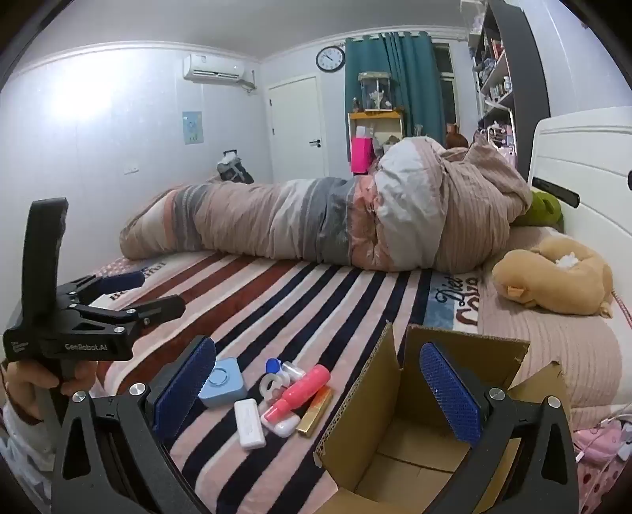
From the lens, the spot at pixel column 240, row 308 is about 58.1 centimetres away.
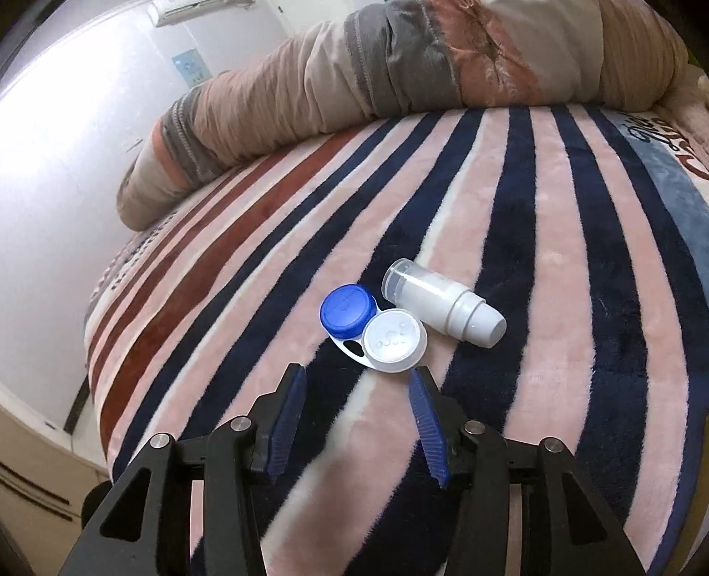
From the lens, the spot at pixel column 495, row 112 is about 32.0 centimetres away.
